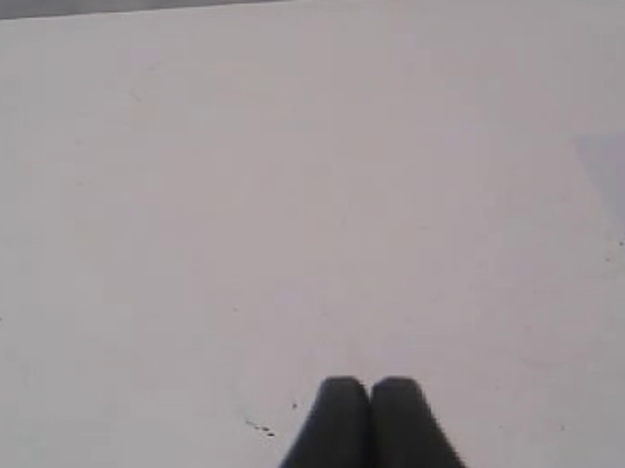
[request] Give me the depth of the spot at pixel (501,319). In cm, please. Answer in JSON.
[reply] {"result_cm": 37.0}
[request] Which one is farther, camera-wise: the spot at pixel (497,230) or the spot at pixel (139,164)? Answer in JSON.
[reply] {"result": "spot at pixel (139,164)"}
[request] Distance of the spot at pixel (15,88) from the lens? In cm, please. Answer in JSON.
[reply] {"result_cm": 61.0}
